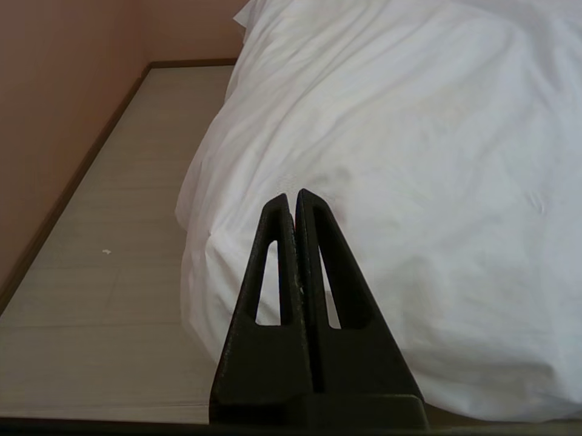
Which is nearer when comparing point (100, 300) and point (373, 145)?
point (373, 145)

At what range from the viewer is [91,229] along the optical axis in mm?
1184

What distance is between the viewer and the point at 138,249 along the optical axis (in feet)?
3.65

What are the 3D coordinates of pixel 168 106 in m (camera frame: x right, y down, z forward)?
(-0.585, -0.534, 1.847)

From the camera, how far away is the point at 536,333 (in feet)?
0.94

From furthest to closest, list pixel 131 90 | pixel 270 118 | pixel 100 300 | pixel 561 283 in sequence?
pixel 131 90, pixel 100 300, pixel 270 118, pixel 561 283

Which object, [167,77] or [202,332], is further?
[167,77]

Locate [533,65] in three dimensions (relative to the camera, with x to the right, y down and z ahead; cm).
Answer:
(25.2, -16.0, 43.4)

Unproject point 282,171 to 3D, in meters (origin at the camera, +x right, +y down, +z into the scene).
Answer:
(-0.009, -0.045, 0.381)

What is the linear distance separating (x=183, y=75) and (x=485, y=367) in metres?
2.17

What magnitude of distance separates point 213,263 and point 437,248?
183 millimetres

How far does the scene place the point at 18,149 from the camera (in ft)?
3.46

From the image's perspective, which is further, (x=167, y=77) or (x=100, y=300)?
(x=167, y=77)

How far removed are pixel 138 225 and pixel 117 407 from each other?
1.868 ft

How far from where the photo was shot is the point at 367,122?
387 millimetres

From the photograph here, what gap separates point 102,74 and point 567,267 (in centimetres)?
178.9

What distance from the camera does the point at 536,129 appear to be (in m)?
0.37

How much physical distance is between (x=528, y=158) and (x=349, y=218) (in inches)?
6.49

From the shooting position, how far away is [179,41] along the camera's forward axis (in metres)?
2.29

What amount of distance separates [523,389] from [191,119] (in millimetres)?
1661

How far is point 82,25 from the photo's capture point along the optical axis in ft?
4.78

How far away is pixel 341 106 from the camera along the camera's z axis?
412 mm

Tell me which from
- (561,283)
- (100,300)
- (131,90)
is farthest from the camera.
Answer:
(131,90)
